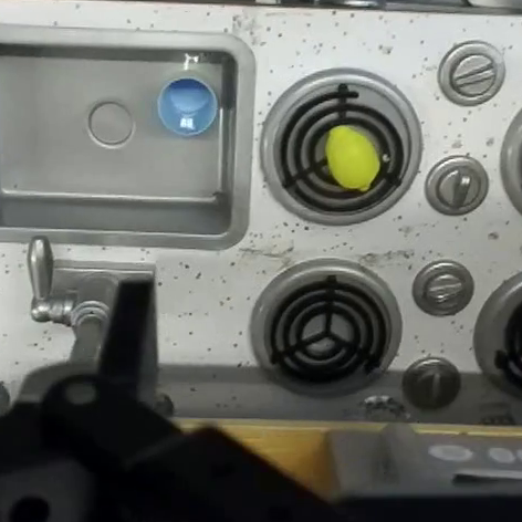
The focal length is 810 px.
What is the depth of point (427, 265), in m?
0.702
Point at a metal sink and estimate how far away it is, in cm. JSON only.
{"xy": [38, 138], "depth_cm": 72.6}
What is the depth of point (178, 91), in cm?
65.6
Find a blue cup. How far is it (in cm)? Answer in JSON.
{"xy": [187, 106], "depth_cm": 65.3}
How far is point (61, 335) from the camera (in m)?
0.716
